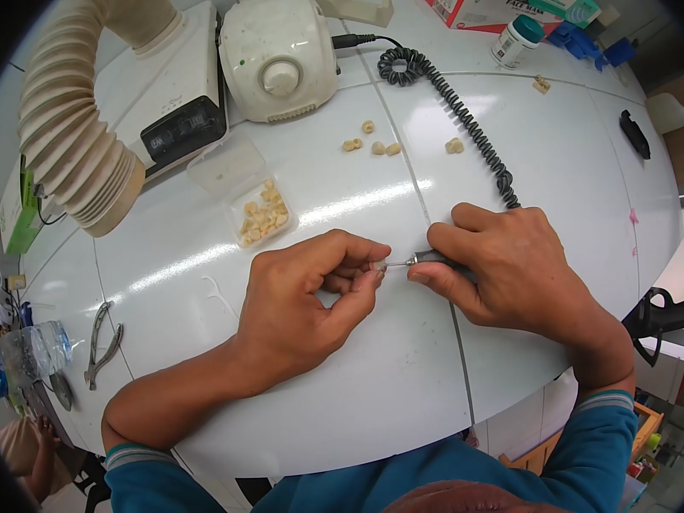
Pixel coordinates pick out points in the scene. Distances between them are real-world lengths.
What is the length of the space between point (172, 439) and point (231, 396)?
145 mm

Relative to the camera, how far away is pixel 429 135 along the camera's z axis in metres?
0.231

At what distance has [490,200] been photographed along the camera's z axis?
9.04 inches

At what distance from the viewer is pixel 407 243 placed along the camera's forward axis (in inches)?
9.14

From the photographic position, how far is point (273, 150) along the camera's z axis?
23.0 cm

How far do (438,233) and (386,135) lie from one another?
0.108 m

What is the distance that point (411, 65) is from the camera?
0.210 meters

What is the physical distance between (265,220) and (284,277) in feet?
0.297

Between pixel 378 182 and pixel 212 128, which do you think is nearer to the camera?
pixel 212 128

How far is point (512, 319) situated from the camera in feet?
0.534

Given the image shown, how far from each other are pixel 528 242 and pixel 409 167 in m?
0.128

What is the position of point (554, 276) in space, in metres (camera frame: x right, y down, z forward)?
(0.160, 0.013, 0.149)

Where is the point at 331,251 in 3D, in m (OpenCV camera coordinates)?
(-0.007, -0.003, 0.168)

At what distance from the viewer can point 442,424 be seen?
0.774 feet

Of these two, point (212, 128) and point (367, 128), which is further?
point (367, 128)

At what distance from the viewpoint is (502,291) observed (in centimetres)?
16.0

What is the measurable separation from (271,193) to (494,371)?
0.968ft

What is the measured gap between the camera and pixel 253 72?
0.168 meters

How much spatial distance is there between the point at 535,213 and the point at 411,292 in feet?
0.439

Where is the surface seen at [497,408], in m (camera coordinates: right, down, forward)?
(0.188, 0.185, 0.238)
